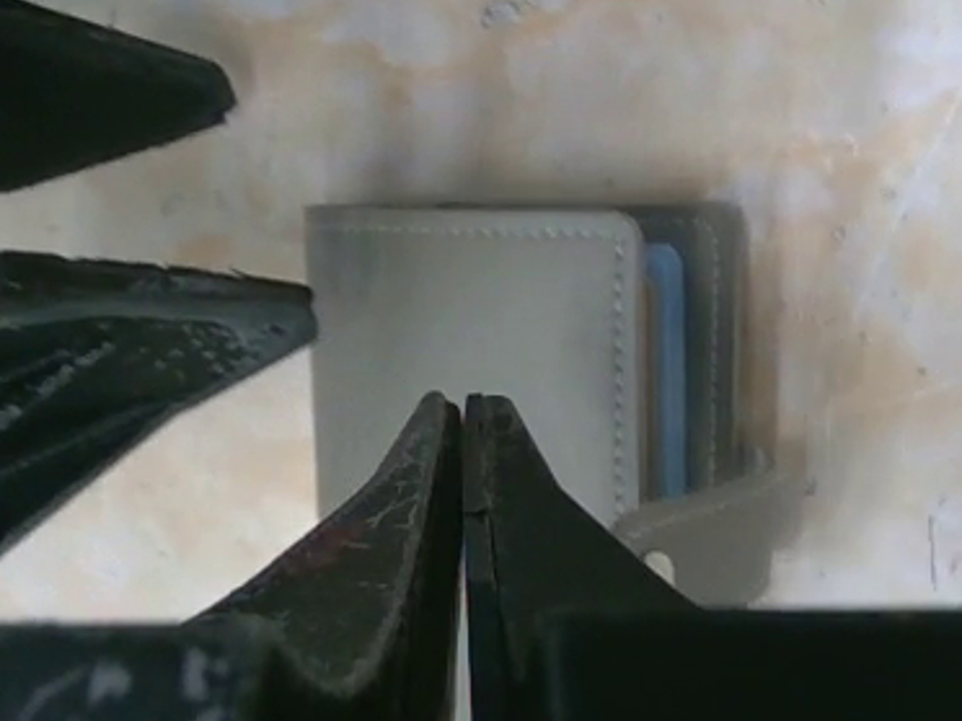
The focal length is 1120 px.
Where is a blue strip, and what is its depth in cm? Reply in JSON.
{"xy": [665, 332], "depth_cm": 18.1}
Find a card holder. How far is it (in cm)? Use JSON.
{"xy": [479, 326], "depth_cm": 18.9}
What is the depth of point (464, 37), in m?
0.21
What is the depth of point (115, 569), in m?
0.26
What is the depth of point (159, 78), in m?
0.21
